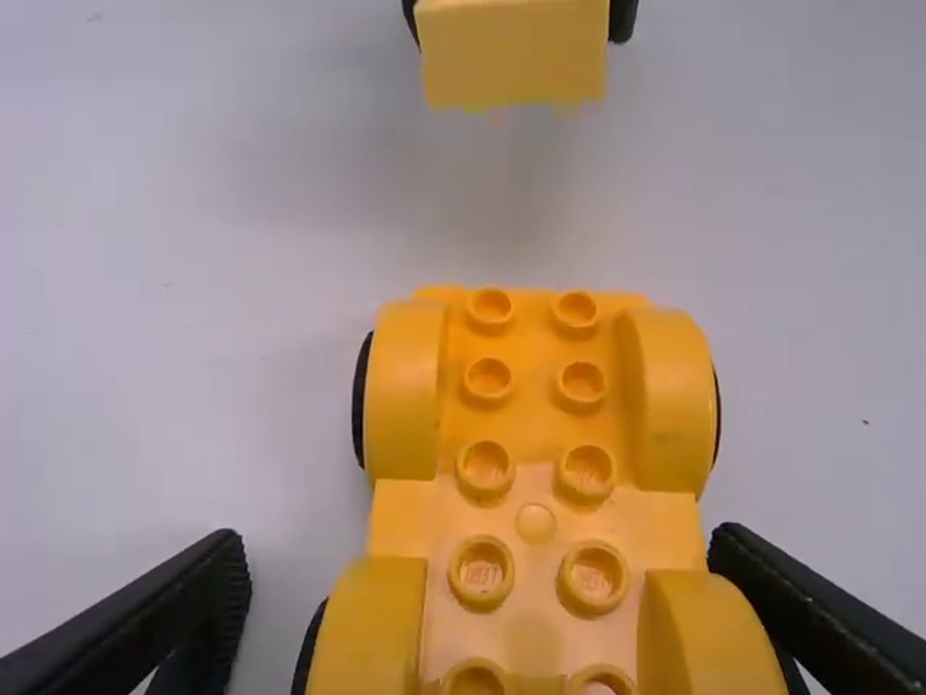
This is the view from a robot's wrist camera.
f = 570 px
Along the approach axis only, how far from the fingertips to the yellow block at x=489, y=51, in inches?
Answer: Along the gripper's pointing direction, the yellow block at x=489, y=51 lies ahead of the fingertips by 1.4 inches.
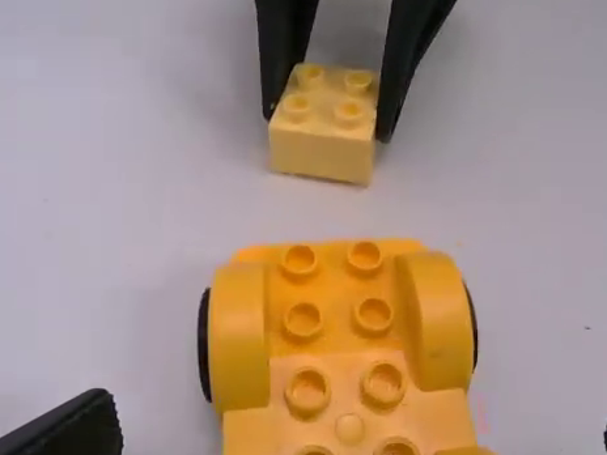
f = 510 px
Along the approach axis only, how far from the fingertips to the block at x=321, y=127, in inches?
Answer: Along the gripper's pointing direction, the block at x=321, y=127 lies ahead of the fingertips by 3.4 inches.
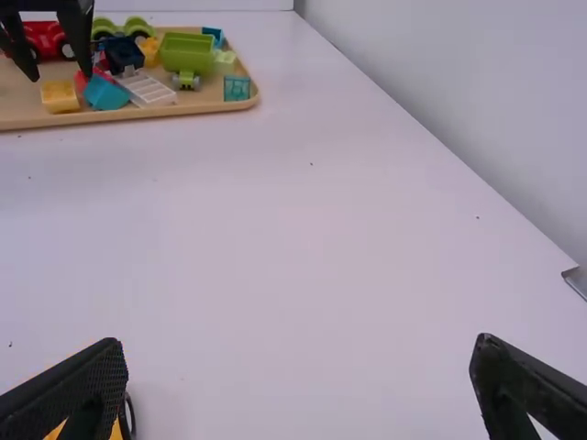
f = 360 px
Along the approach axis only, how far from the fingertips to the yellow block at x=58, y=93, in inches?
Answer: Along the gripper's pointing direction, the yellow block at x=58, y=93 lies ahead of the fingertips by 13.2 inches.
